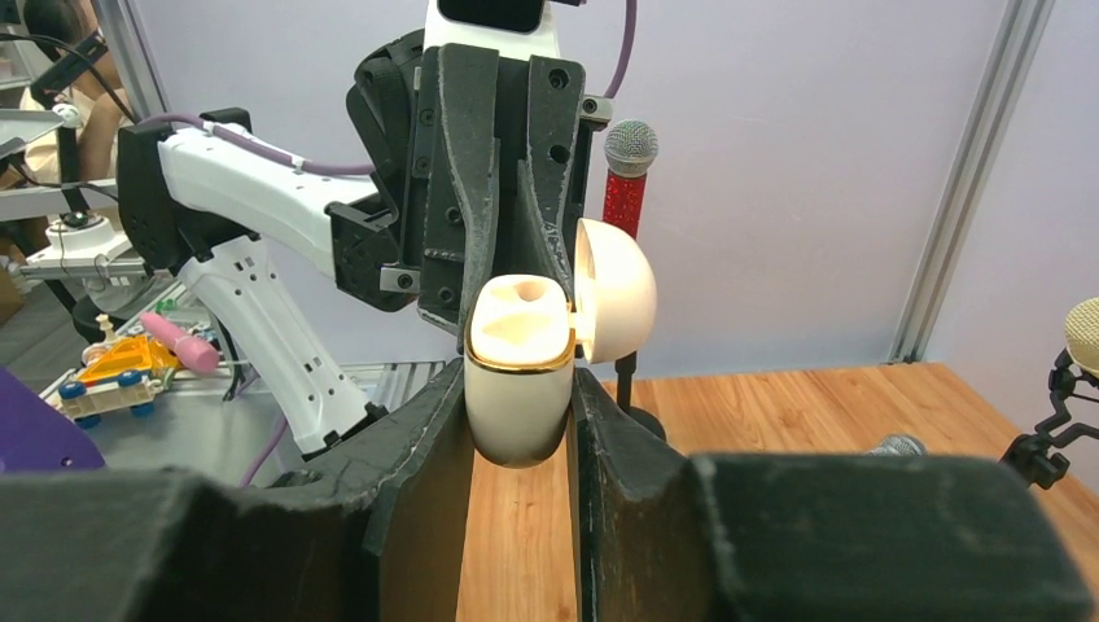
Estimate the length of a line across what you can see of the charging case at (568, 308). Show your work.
Real size: about 5.4 cm
Endpoints: (470, 428), (628, 236)
Apparent size = sqrt((628 - 470)^2 + (428 - 236)^2) = 249 px
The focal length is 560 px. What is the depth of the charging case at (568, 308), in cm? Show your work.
Depth = focal length * real size / apparent size = 560 * 5.4 / 249 = 12.1 cm
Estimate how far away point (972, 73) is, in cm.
68.3
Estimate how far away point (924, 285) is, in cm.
81.0
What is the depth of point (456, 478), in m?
0.116
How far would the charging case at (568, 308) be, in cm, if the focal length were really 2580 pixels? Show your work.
Depth = focal length * real size / apparent size = 2580 * 5.4 / 249 = 56.0 cm
